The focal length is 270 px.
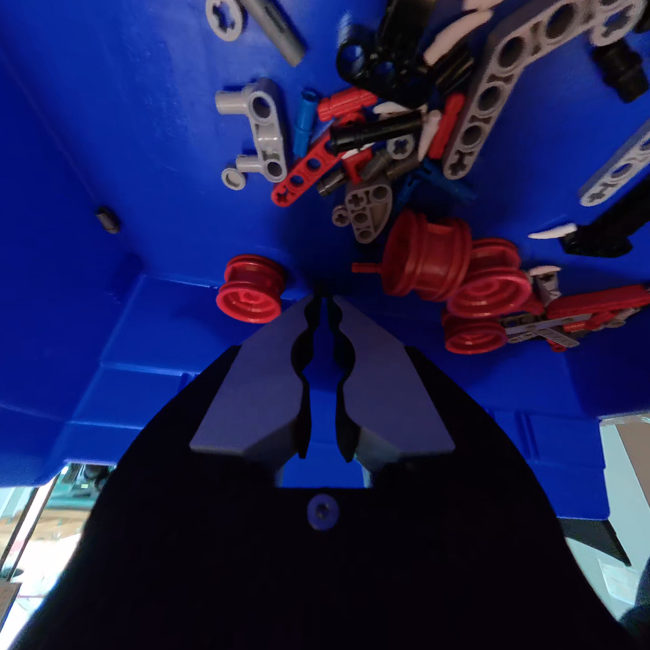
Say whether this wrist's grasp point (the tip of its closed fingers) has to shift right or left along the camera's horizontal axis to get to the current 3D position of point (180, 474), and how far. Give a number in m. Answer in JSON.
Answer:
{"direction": "left", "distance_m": 0.032}

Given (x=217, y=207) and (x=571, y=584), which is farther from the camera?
(x=217, y=207)

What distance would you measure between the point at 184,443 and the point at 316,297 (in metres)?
0.08

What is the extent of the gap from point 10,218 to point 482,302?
171 mm

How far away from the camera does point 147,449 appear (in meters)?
0.06

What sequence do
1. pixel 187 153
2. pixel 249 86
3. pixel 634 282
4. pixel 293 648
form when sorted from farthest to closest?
1. pixel 634 282
2. pixel 187 153
3. pixel 249 86
4. pixel 293 648

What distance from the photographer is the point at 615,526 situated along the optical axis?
153.4 cm

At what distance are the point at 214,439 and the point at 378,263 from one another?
97 mm

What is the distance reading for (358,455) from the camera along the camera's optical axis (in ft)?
0.24

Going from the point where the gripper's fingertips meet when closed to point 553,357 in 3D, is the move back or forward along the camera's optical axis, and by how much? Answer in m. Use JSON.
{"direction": "forward", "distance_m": 0.026}

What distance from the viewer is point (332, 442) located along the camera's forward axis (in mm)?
137

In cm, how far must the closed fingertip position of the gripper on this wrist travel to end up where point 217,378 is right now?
8.2

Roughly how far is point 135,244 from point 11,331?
6.0 centimetres

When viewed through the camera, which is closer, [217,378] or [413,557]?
[413,557]

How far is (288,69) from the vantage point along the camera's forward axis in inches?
2.71

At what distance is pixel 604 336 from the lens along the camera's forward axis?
159mm

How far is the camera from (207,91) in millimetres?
74

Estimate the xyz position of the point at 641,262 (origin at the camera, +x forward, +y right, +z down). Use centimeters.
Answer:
(11.8, 13.7, -2.7)

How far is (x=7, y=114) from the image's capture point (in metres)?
0.07

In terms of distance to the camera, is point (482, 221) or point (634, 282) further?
point (634, 282)

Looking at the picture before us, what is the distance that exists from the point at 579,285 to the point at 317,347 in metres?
0.13

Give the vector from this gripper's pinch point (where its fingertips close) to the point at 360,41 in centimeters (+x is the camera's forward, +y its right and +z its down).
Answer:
(-9.3, 0.8, -4.7)

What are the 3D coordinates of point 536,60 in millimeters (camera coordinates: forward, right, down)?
(64, 50, -62)

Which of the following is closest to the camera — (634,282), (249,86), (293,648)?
(293,648)

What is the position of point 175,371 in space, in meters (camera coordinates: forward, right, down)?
(0.134, -0.073, 0.023)

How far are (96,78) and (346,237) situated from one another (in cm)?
8.8

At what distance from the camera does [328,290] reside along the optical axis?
0.15 m
